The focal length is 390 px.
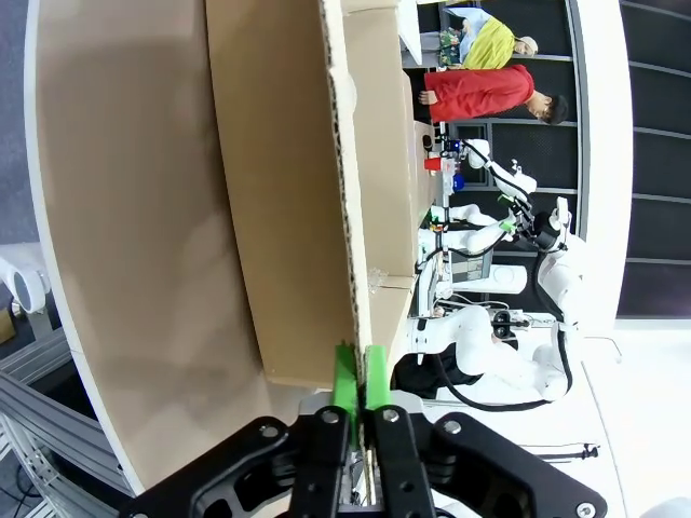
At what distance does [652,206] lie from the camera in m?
3.87

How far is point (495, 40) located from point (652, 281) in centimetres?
387.9

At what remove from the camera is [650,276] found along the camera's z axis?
4.16m

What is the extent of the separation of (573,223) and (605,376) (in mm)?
1960

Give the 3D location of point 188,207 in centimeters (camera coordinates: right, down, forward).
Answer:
(-9.9, -3.6, 23.1)

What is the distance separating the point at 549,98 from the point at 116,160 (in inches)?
103.86

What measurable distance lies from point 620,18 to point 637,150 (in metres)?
1.69

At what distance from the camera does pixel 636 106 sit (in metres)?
3.56

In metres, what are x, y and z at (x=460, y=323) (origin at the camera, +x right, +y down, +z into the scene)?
(0.363, 0.183, 1.195)

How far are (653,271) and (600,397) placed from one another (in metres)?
1.99

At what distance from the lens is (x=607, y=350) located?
4.20 m

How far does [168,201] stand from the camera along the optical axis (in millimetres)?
215

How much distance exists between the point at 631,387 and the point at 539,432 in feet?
4.54

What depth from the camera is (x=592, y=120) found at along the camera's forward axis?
3.81 m

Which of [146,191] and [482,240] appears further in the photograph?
[482,240]

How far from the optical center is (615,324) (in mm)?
4500

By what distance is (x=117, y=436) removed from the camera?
17.1 cm

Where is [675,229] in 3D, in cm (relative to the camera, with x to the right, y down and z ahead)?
(432.8, -47.4, 382.4)

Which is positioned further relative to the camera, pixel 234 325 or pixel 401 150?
pixel 401 150

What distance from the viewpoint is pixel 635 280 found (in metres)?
4.25

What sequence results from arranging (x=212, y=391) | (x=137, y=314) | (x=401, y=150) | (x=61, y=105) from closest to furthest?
(x=61, y=105), (x=137, y=314), (x=212, y=391), (x=401, y=150)

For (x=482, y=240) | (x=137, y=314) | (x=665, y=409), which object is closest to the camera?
(x=137, y=314)

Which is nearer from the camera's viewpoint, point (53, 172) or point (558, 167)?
point (53, 172)
